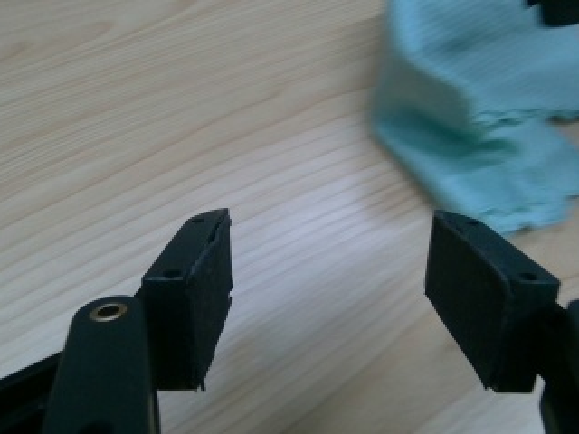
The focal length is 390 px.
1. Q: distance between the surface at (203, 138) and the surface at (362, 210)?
7.3 cm
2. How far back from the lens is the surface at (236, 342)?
12.0 cm
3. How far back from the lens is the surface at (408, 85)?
15.4 cm
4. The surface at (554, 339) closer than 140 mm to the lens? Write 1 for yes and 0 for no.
1
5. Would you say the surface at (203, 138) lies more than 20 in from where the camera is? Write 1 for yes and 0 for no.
0
